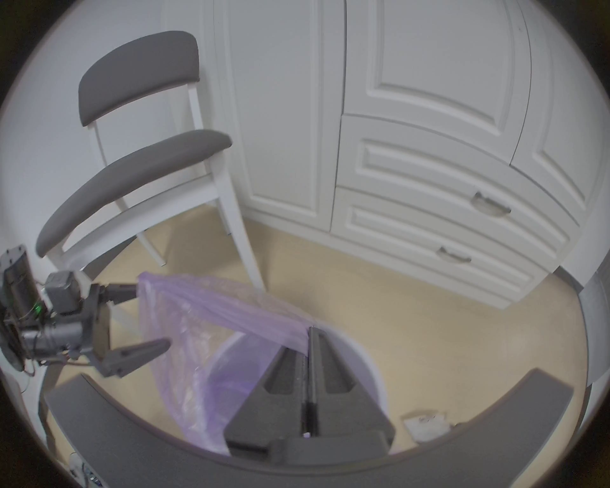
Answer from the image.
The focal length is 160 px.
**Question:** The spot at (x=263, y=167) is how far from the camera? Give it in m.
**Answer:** That's 0.519 meters.

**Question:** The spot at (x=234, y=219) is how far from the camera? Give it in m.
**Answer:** That's 0.277 meters.

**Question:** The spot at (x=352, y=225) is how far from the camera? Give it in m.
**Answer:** That's 0.511 meters.

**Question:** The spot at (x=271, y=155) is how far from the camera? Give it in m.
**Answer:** That's 0.474 meters.

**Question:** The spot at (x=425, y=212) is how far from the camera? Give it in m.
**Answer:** That's 0.364 meters.

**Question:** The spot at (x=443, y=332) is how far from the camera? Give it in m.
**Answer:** That's 0.381 meters.

